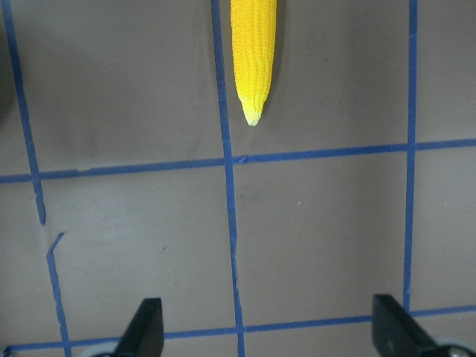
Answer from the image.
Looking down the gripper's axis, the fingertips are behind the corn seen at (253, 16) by 22 cm.
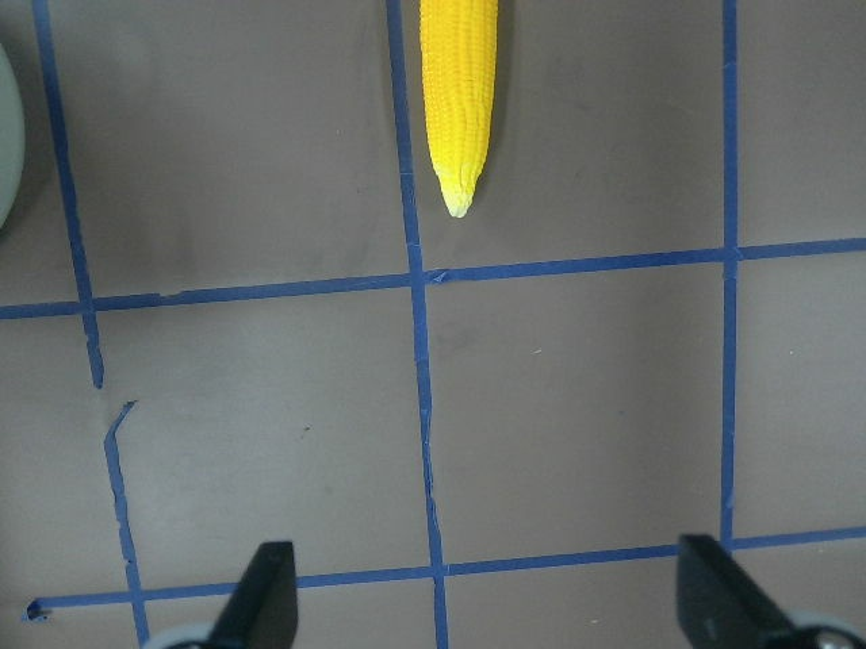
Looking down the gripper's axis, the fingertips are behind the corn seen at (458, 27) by 26 cm.
